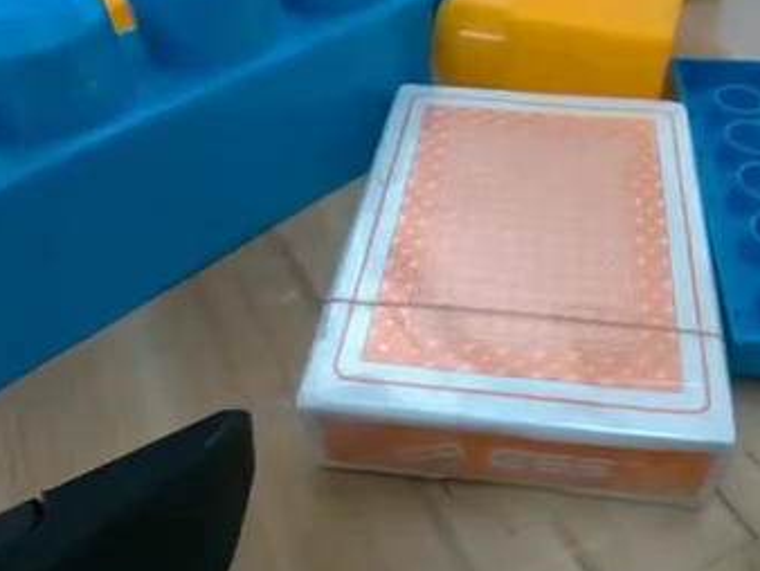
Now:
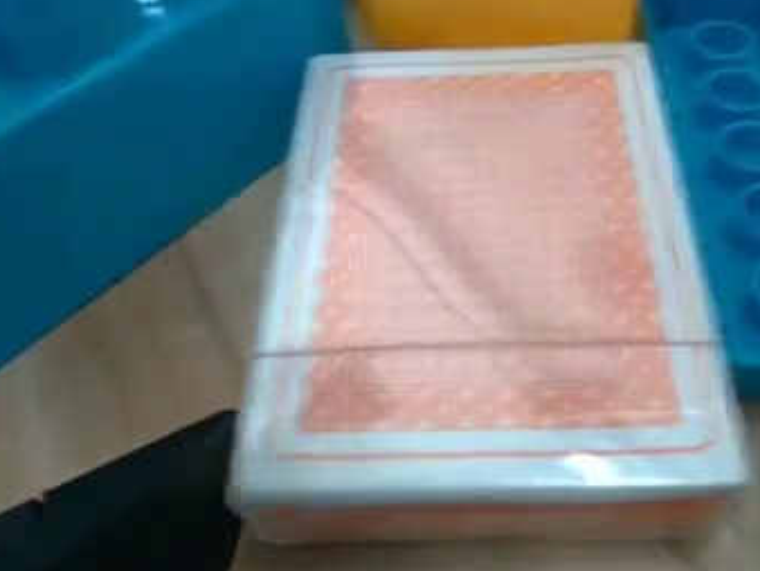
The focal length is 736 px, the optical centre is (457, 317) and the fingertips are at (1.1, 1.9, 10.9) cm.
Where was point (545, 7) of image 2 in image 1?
[594, 61]
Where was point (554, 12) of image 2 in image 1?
[602, 65]
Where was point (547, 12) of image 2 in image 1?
[596, 65]
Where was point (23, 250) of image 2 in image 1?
[158, 214]
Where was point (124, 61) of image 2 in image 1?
[261, 67]
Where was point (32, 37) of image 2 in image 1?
[195, 38]
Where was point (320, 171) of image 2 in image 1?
[399, 170]
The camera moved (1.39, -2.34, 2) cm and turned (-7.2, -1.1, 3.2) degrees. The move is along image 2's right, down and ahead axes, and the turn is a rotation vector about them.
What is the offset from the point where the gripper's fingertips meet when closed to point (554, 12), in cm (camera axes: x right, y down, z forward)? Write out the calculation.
In image 1: (602, 65)
Lens distortion: small
With the camera's turn undone = (602, 65) rotated by (7.2, 1.1, -3.2) degrees = (607, -54)
Disparity in y = -54 - 12 = -66 px
Pixels from centre = -54 - 317 = -371 px
Depth = (focal length * move down - pixels from centre * move ahead) / disparity = (736 * (-2.34) - (-371) * 2) / (-66) = (-1722.24 - (-742)) / (-66) = -980.24 / (-66) = 14.9 cm
Right of the camera = (x - centre x) * depth / focal length = (554 - 457) * 14.9 / 736 = 2.0 cm
Down from the camera = (y - centre y) * depth / focal length = (12 - 317) * 14.9 / 736 = -6.2 cm
From the fingertips = (right, down, depth) - fingertips = (2.0, -6.2, 14.9) - (1.1, 1.9, 10.9) = (0.9, -8.1, 4.0) cm
Is that point where the fingertips would close? no
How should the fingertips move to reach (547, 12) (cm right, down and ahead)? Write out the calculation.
In image 1: (596, 65)
Lens distortion: small
With the camera's turn undone = (596, 65) rotated by (7.2, 1.1, -3.2) degrees = (601, -53)
Disparity in y = -53 - 12 = -65 px
Pixels from centre = -53 - 317 = -370 px
Depth = (focal length * move down - pixels from centre * move ahead) / disparity = (736 * (-2.34) - (-370) * 2) / (-65) = (-1722.24 - (-740)) / (-65) = -982.24 / (-65) = 15.1 cm
Right of the camera = (x - centre x) * depth / focal length = (547 - 457) * 15.1 / 736 = 1.8 cm
Down from the camera = (y - centre y) * depth / focal length = (12 - 317) * 15.1 / 736 = -6.3 cm
From the fingertips = (right, down, depth) - fingertips = (1.8, -6.3, 15.1) - (1.1, 1.9, 10.9) = (0.7, -8.2, 4.2) cm
Is that point where the fingertips would close? no
